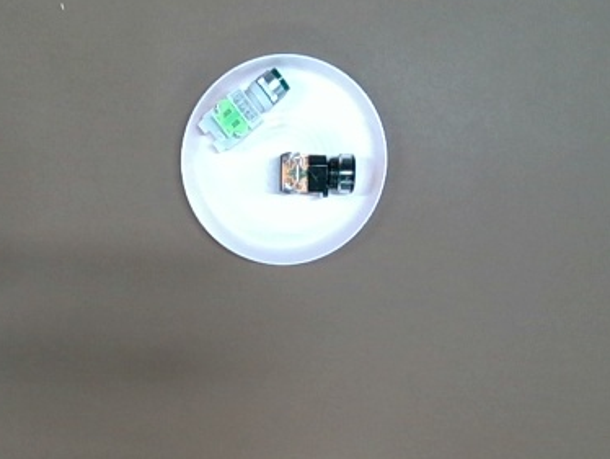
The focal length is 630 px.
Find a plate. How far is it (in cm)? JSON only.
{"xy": [327, 116], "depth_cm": 56.9}
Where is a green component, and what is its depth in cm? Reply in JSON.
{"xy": [229, 116], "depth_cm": 54.6}
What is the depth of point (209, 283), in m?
0.609
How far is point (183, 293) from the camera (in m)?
0.612
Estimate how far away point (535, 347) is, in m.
0.610
